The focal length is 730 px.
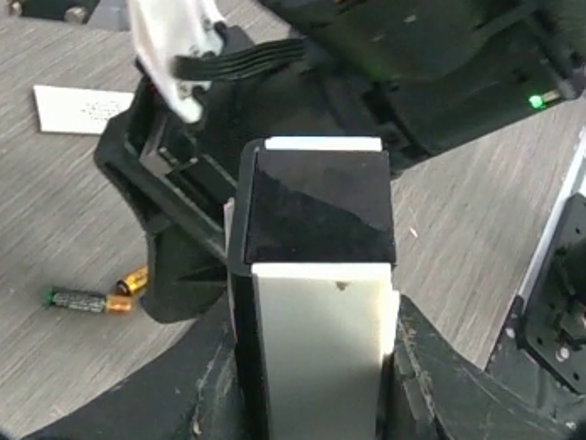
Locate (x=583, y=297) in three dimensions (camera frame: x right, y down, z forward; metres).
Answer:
(0.232, 0.062, 0.570)

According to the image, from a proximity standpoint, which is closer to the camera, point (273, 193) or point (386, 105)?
point (273, 193)

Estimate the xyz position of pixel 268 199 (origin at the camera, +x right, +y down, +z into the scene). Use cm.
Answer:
(-0.3, -0.3, 10.6)

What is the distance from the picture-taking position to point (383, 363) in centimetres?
10.6

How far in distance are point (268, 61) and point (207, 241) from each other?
0.223ft

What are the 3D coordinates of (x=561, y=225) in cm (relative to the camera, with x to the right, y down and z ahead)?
(23.5, 0.4, 62.4)

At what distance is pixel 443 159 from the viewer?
589 millimetres

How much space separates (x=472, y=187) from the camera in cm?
59.2

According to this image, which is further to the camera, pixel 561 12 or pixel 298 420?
pixel 561 12

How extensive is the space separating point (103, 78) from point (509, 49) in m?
0.304

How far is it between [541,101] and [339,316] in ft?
0.458

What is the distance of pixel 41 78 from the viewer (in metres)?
0.423

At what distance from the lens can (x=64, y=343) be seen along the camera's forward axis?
1.179 ft

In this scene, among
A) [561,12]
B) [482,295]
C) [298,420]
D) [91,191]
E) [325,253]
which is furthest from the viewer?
[482,295]

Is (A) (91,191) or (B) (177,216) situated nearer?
(B) (177,216)

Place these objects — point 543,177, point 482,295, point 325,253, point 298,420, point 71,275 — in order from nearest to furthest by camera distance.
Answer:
1. point 325,253
2. point 298,420
3. point 71,275
4. point 482,295
5. point 543,177

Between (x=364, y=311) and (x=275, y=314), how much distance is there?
1.3 centimetres

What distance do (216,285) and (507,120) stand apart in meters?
0.140

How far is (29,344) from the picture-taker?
35.1cm

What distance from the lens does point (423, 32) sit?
0.574 ft

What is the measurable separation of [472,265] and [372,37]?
15.77 inches

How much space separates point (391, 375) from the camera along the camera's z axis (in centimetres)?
10.5

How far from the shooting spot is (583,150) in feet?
2.346
